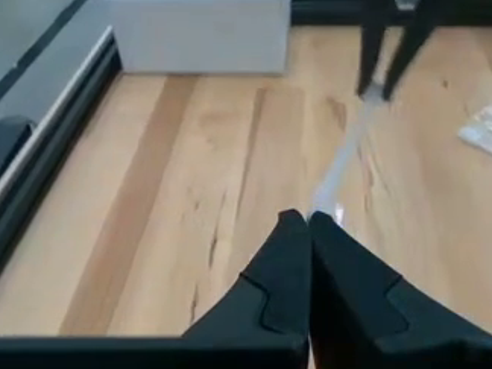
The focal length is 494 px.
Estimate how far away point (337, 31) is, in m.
0.527
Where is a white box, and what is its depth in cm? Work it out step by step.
Location: (201, 13)
Edge pixels: (109, 14), (288, 14)
Span in the image = 288 - 109 = 179 px
Real span ≈ 15.9 cm
Distance = focal length · real span / span in the image = 494 · 15.9 / 179 = 43.9 cm
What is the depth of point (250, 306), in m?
0.064
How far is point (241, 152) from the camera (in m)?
0.381
